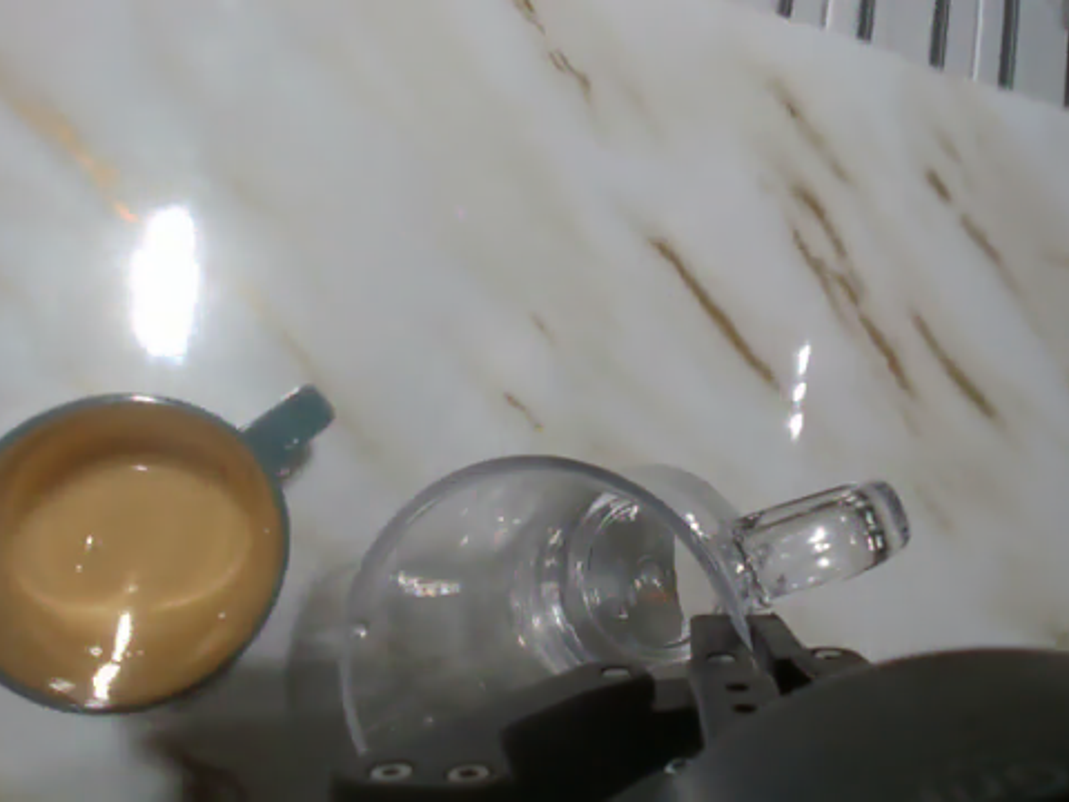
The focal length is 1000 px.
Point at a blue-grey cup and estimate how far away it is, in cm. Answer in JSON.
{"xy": [114, 542], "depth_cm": 35.2}
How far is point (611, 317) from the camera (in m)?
0.429
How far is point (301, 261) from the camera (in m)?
0.383
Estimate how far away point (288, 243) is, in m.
0.381
